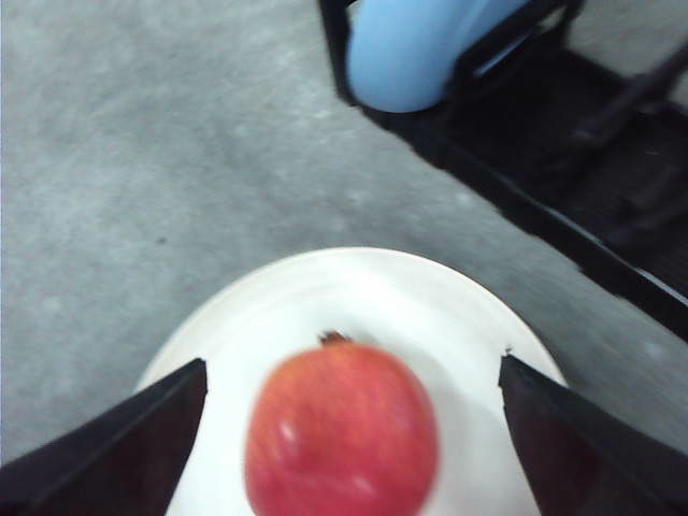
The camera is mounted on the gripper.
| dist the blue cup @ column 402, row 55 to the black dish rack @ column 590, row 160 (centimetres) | 13 |
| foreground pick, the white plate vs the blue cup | blue cup |
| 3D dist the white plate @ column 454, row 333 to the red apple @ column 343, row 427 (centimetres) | 9 |
